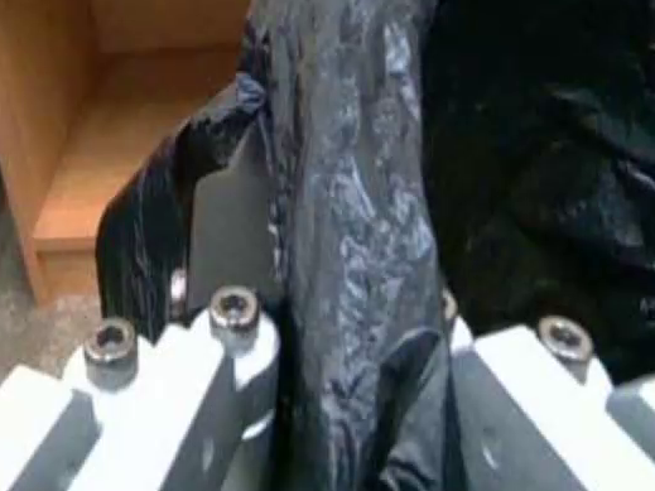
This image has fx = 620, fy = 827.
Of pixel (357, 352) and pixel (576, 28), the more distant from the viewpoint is pixel (576, 28).
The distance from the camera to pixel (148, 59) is 78.9 cm.
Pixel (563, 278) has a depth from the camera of 21.9 cm.
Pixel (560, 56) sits 19.7 cm from the camera.
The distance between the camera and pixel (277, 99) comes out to 12.5 cm.
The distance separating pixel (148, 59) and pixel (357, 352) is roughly 76.7 cm.
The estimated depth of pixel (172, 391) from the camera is 8.1 cm.
